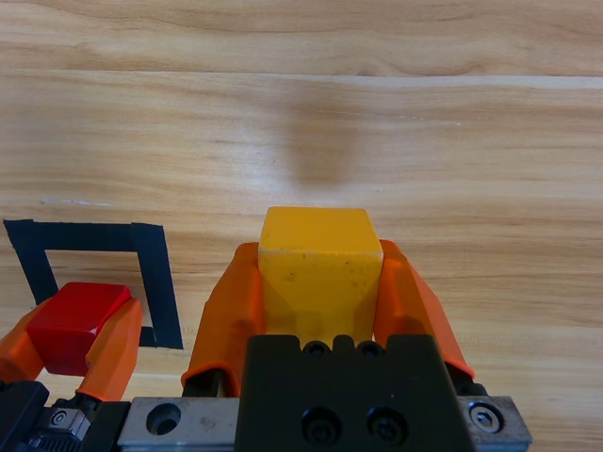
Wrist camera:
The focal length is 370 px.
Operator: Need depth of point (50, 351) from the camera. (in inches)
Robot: Depth: 8.1 in.
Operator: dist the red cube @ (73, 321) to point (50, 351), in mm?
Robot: Roughly 24 mm.
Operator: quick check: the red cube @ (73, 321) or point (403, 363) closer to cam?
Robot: Point (403, 363) is the nearer one.
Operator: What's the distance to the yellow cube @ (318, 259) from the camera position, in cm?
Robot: The depth is 11.8 cm.
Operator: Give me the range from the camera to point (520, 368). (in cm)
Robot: Maybe 26.9 cm.
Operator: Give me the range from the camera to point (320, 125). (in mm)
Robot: Somewhere near 195 mm.
